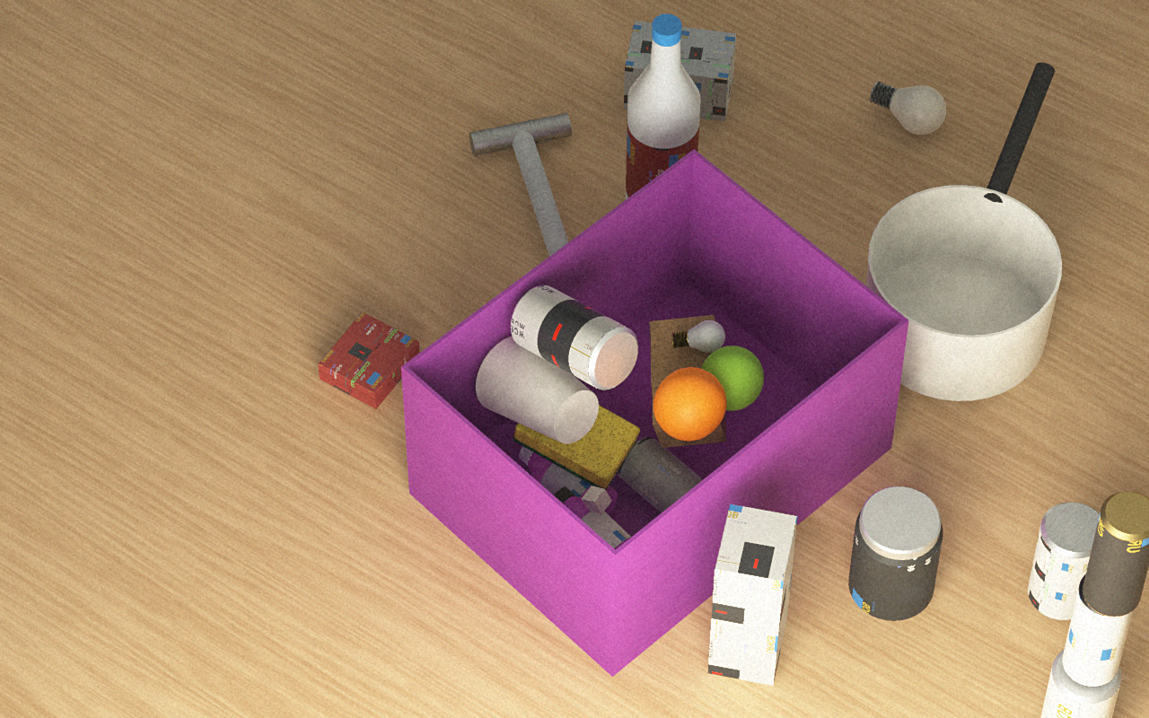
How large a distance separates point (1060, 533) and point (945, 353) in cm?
26.6

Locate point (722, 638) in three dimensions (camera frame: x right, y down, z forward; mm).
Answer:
(143, 271, 3312)

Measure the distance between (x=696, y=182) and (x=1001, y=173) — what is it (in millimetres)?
335

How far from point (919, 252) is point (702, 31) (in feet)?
1.16

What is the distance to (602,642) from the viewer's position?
333.5cm

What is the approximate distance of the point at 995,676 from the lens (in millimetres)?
3370

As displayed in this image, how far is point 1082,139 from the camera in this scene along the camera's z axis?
12.395ft

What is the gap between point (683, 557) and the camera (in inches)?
130.40

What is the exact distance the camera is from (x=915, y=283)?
3654mm

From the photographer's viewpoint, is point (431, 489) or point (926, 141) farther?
point (926, 141)

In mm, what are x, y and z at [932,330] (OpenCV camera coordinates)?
(364, -29, 3478)

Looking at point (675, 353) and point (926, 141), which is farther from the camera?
point (926, 141)

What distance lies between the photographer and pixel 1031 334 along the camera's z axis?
3513mm

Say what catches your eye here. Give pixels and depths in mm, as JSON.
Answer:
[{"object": "box", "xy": [751, 594], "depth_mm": 3238}]

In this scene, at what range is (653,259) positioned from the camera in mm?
3561

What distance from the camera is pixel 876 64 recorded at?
3.84 metres

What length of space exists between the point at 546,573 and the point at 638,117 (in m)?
0.52
